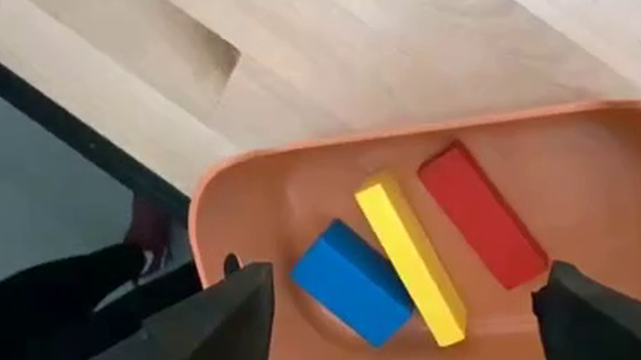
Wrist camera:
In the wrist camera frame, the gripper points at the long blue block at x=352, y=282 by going down.
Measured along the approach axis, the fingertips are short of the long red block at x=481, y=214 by 150 millimeters.
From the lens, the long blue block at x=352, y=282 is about 278 millimeters away.
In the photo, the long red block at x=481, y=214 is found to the right of the gripper.
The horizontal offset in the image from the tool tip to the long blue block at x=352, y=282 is 14 millimeters to the left.
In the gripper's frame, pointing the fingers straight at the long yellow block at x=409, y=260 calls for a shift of 14 millimeters to the right and 74 millimeters down.
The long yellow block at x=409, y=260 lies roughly 164 millimeters from the fingertips.
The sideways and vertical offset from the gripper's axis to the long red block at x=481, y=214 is 48 millimeters to the right and 51 millimeters down.
